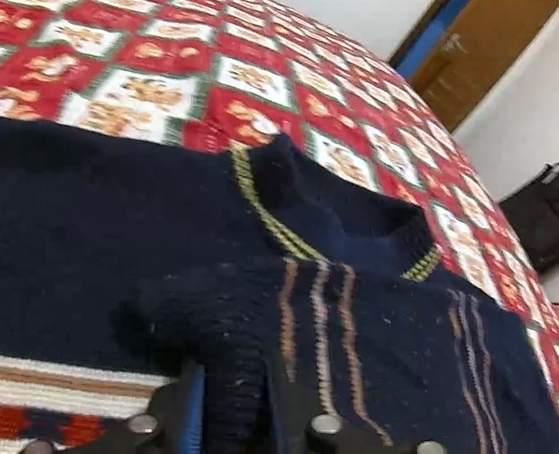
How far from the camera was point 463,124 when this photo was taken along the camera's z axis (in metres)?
2.49

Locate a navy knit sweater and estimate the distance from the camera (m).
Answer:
(29,236), 0.110 m

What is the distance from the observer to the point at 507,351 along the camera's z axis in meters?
0.23

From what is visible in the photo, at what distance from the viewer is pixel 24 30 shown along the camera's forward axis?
232mm

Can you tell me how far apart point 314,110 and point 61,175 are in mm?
281

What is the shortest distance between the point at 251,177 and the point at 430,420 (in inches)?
6.48

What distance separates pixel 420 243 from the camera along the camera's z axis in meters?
0.23

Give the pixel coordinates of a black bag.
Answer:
[551, 213]

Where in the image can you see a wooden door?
(482, 20)

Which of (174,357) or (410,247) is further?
(410,247)

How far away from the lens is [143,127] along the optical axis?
21.1 centimetres

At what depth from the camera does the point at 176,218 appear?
0.15 m

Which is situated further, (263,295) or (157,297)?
(263,295)

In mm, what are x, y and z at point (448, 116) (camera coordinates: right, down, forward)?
(1193, -795, 2143)

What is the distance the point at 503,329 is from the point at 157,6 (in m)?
0.58

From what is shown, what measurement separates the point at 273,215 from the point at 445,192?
36.3cm

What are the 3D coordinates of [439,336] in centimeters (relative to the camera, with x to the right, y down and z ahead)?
(10.1, 6.4, 19.1)

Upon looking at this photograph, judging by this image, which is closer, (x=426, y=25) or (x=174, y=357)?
(x=174, y=357)

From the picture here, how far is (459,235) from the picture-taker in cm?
38.5

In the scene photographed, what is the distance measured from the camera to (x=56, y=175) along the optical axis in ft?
0.44
